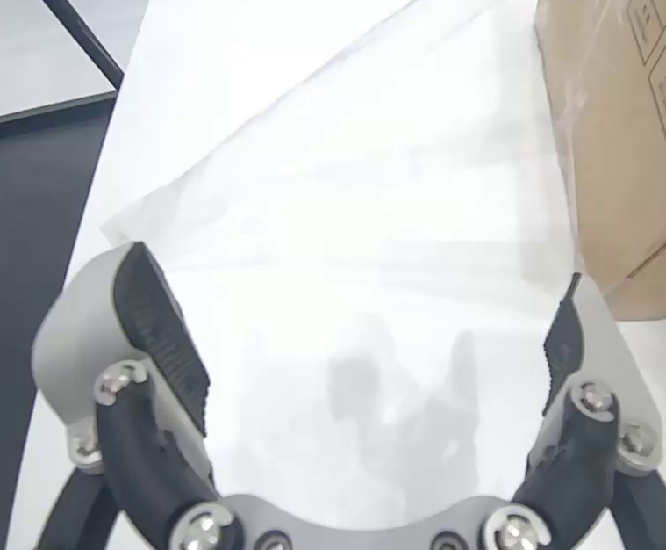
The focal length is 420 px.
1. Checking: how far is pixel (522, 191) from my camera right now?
~24.8 centimetres
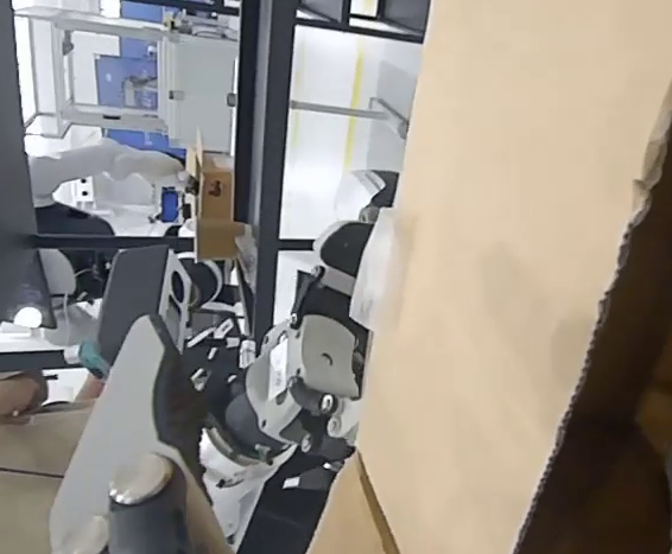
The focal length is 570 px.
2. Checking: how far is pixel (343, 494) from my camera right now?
~26.6 centimetres
